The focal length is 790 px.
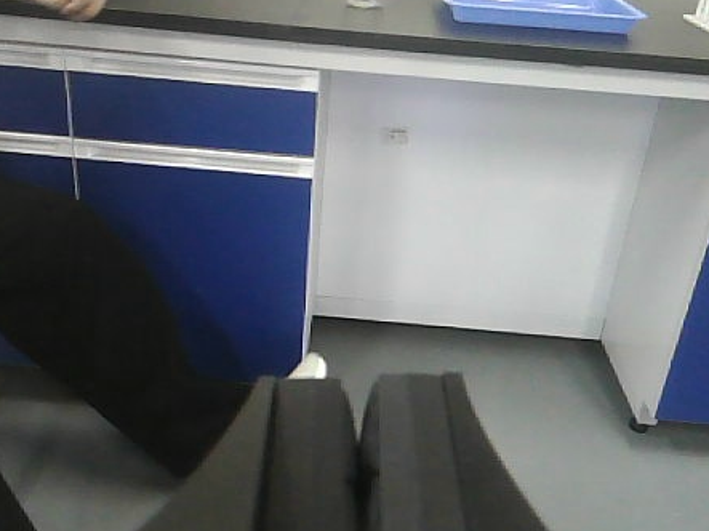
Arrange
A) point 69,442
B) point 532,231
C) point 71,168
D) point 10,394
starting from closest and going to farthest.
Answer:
point 71,168 < point 69,442 < point 10,394 < point 532,231

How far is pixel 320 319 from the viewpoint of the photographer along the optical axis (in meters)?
1.820

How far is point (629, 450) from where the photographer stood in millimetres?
1509

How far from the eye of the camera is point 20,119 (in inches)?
48.74

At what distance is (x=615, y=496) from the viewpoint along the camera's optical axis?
55.17 inches

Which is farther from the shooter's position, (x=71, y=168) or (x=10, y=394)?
(x=10, y=394)

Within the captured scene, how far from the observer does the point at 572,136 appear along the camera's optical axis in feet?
5.175

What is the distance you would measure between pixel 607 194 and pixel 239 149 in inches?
31.81

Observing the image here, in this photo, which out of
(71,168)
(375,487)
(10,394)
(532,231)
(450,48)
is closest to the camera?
(375,487)

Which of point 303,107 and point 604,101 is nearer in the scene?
point 303,107

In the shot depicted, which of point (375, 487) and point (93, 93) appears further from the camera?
point (93, 93)

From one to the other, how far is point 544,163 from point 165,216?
77.8 centimetres

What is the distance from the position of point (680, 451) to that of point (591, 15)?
2.768 ft

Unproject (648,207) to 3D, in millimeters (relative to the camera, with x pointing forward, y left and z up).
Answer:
(1546, -581, 116)

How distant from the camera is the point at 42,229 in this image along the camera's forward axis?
106.7cm

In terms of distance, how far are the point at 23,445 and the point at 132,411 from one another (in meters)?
0.317

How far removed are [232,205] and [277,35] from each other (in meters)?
0.297

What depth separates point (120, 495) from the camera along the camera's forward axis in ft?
4.292

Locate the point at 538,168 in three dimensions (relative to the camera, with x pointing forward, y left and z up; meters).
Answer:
(1.612, -0.381, 0.200)

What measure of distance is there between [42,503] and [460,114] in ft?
3.367

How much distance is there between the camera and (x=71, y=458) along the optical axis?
54.16 inches

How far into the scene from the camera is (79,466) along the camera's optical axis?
4.466 ft

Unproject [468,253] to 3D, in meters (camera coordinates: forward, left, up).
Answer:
(1.711, -0.249, 0.026)
